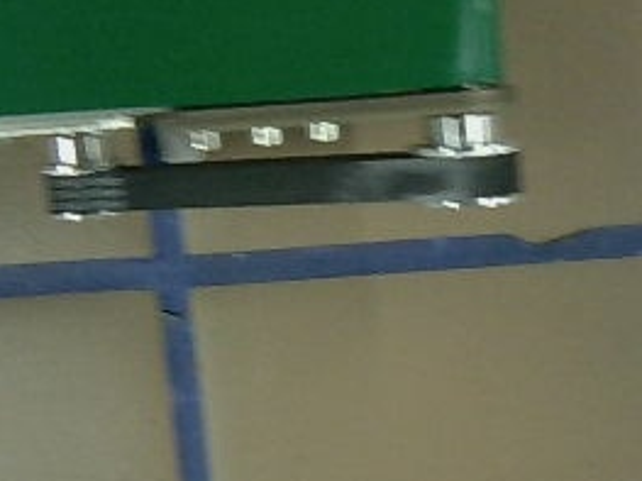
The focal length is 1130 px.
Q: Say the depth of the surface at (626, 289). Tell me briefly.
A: That's 340 mm.
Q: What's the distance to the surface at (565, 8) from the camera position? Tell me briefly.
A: 329 mm or so.
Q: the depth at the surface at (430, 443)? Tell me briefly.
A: 350 mm, roughly.
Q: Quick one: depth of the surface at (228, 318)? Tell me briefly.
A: 348 mm or so.
